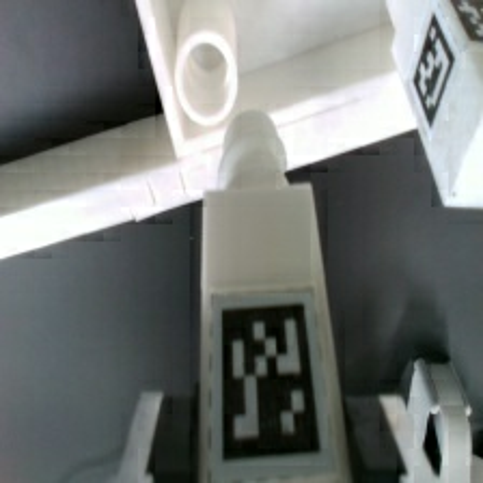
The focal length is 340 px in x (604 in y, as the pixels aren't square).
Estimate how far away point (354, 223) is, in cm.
28.0
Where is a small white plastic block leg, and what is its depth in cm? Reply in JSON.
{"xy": [208, 70], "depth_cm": 19.9}
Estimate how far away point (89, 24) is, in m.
0.194
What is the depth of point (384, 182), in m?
0.263
